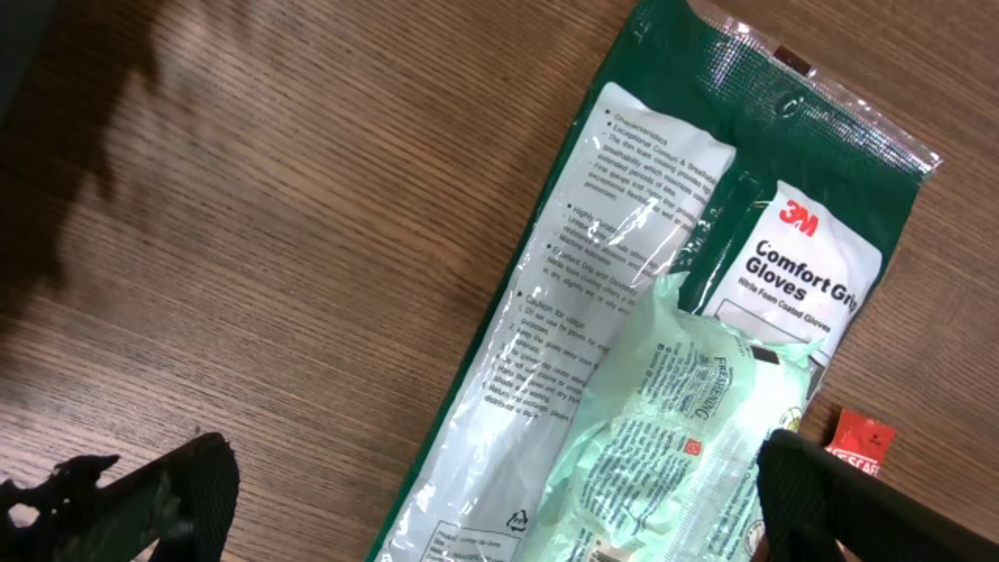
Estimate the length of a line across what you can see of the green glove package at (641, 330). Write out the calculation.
Real size ≈ 10.8 cm
Opposite edges: (509, 268), (802, 407)
Size in pixels = √((802 − 509)² + (407 − 268)²) = 324 px
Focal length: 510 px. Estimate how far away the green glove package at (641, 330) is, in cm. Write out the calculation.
Depth = focal length × real size ÷ size in pixels = 510 × 10.8 ÷ 324 = 17.0 cm
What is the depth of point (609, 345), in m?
0.184
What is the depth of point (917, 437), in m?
0.212
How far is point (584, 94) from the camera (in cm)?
17.9
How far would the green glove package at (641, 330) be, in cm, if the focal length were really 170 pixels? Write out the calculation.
Depth = focal length × real size ÷ size in pixels = 170 × 10.8 ÷ 324 = 5.7 cm
